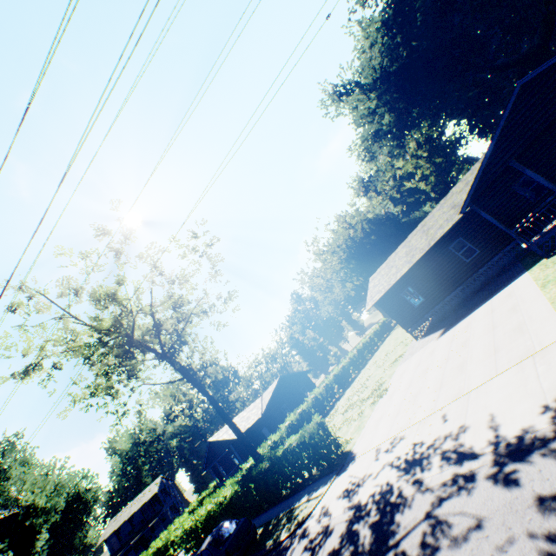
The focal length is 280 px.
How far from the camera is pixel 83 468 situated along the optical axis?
64.9 meters

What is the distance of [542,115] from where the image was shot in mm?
12867

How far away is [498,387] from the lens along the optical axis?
7816 millimetres

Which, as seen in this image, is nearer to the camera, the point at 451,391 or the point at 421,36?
the point at 451,391

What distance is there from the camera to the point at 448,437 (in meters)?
7.66

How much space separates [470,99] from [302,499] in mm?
49600

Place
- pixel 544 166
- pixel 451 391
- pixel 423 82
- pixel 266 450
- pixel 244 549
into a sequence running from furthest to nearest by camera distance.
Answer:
pixel 423 82 → pixel 266 450 → pixel 544 166 → pixel 244 549 → pixel 451 391

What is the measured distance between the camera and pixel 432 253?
68.9ft

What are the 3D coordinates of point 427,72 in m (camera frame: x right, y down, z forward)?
(17.99, -24.67, 33.38)

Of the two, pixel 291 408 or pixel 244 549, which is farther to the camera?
pixel 291 408

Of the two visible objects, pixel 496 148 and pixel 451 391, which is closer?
pixel 451 391

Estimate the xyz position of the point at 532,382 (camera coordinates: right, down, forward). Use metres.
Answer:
(6.20, 2.54, 6.76)

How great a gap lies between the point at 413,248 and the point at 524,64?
3377 centimetres

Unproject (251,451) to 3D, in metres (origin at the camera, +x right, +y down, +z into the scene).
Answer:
(-2.09, 13.66, 21.91)

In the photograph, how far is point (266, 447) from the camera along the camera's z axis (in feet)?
79.2

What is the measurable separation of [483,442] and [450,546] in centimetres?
246

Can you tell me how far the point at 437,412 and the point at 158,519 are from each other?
57.6 m

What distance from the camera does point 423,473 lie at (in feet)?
23.8

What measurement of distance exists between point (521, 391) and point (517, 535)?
146 inches

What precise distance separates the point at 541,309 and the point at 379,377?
14.9 meters

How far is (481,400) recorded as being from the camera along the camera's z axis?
7.96 meters

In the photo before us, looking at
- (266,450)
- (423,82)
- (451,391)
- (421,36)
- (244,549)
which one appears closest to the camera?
(451,391)

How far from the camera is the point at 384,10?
3225 centimetres
